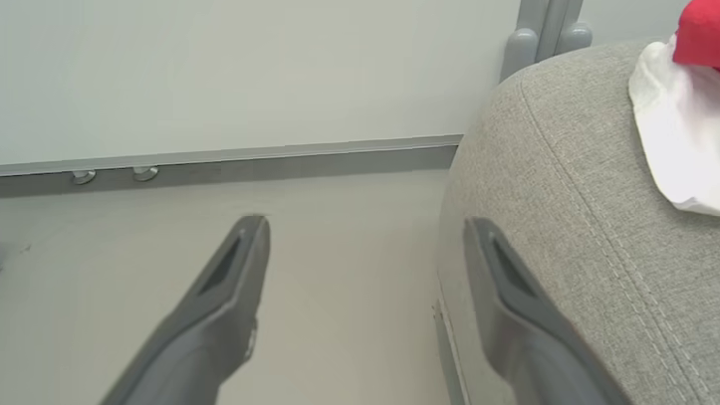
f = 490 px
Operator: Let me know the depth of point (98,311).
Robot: roughly 604 mm
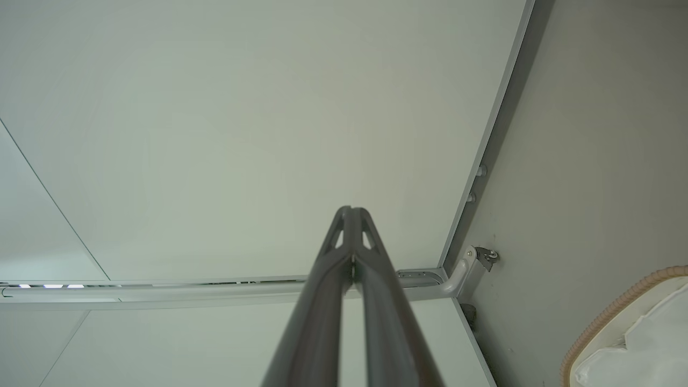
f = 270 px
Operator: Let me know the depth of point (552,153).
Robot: roughly 553 mm
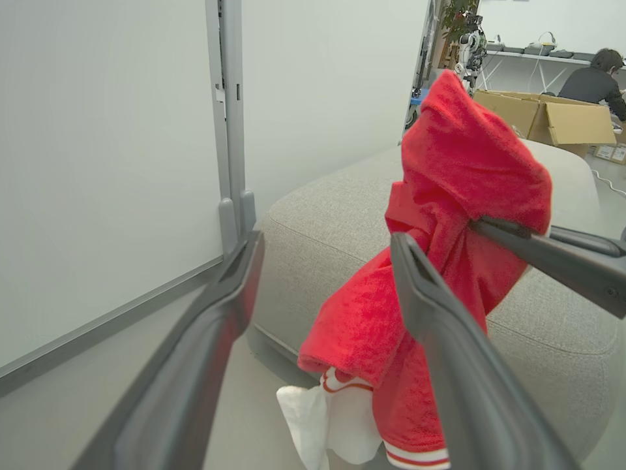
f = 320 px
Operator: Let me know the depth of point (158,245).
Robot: roughly 684 mm
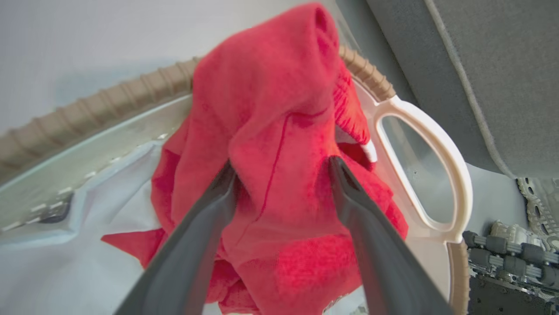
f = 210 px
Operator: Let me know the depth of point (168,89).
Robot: roughly 83 mm
